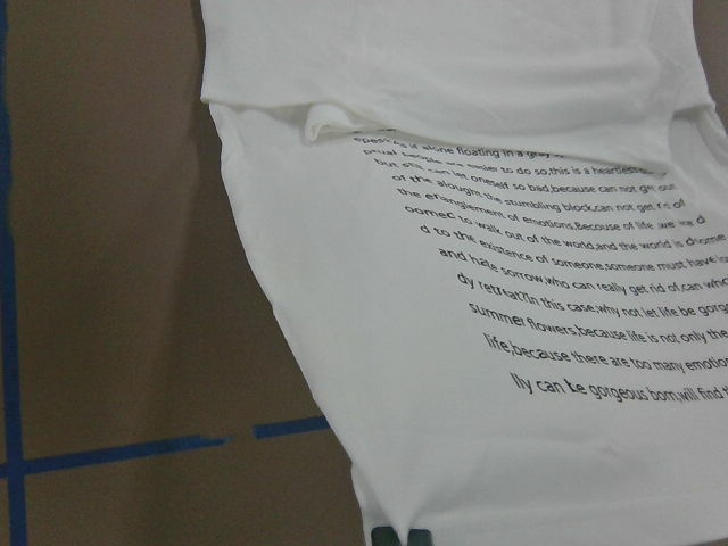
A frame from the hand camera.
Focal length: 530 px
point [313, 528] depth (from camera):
37 centimetres
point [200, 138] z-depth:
39 centimetres
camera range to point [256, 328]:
38 centimetres
